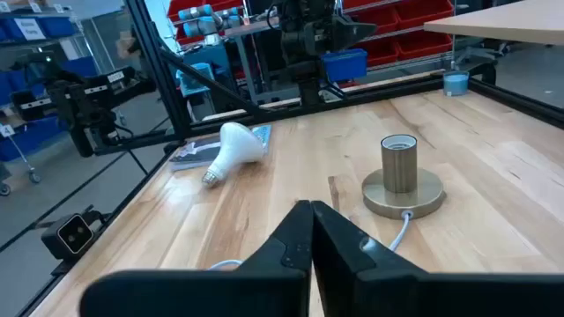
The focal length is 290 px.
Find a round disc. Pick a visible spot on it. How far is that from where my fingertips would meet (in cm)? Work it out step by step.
Where the fingertips would meet: pixel (312, 209), depth ~ 10.9 cm
Round disc: pixel (386, 202), depth ~ 32.6 cm
Ahead = object depth - fingertip depth = 32.6 - 10.9 = 21.7 cm
Right of the fingertips ~ 10.6 cm
Down from the fingertips ~ 3.0 cm
Total distance = sqrt(ahead**2 + right**2 + down**2) = sqrt(21.7**2 + 10.6**2 + 3.0**2) = 24.3 cm
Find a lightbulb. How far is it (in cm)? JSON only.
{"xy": [241, 150], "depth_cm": 49.2}
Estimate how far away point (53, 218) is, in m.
2.014
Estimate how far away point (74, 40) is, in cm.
309.9
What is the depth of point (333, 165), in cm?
46.2
